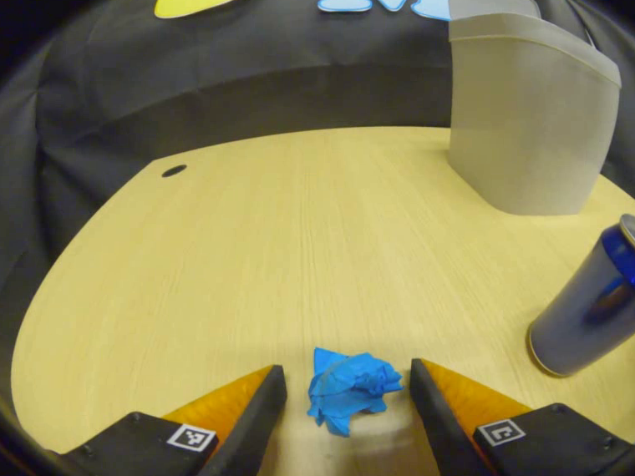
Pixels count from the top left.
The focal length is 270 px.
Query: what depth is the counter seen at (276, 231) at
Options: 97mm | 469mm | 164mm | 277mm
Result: 277mm
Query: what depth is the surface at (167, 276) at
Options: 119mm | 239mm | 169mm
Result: 239mm
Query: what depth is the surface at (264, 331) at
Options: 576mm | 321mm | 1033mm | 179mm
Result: 179mm
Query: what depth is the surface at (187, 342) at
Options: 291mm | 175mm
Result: 175mm
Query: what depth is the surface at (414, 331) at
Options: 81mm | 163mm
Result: 163mm
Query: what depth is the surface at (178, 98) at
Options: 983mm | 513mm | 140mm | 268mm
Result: 513mm
